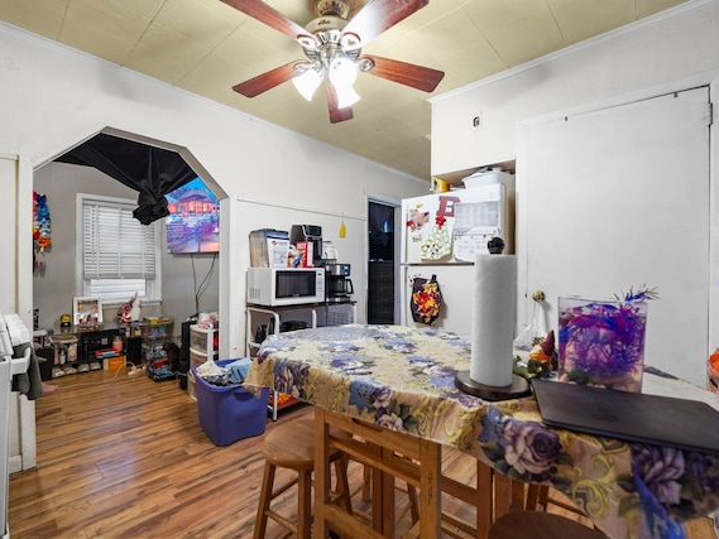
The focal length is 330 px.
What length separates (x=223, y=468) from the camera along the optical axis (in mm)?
2073

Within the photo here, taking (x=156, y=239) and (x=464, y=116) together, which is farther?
(x=156, y=239)

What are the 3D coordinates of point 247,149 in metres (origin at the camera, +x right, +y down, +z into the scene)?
(-1.04, -1.11, 3.09)

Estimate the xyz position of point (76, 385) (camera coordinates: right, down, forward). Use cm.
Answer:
(-287, 118, 344)

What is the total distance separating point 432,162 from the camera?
2.68m

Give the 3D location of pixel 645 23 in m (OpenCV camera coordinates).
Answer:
(1.58, -1.36, 1.79)

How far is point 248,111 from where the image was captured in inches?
118

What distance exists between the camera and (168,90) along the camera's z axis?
103 inches

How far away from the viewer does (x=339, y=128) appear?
10.8ft

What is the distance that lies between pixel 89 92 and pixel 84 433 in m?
2.42

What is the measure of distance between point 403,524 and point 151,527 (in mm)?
1207

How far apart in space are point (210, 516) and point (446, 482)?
1.23 m

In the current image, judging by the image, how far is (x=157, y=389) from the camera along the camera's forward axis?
11.3 feet

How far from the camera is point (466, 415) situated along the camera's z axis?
2.17 ft

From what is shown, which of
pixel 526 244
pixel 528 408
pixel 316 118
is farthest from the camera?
pixel 316 118

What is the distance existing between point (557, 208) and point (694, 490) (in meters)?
1.86

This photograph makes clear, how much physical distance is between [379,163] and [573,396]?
405 cm

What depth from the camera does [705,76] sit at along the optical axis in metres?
1.62

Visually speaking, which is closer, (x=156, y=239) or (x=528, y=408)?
(x=528, y=408)

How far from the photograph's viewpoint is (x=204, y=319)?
320 centimetres

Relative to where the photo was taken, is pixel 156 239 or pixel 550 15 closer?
pixel 550 15

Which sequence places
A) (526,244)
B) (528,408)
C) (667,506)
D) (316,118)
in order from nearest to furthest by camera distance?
(667,506), (528,408), (526,244), (316,118)

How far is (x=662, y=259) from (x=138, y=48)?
3357 millimetres
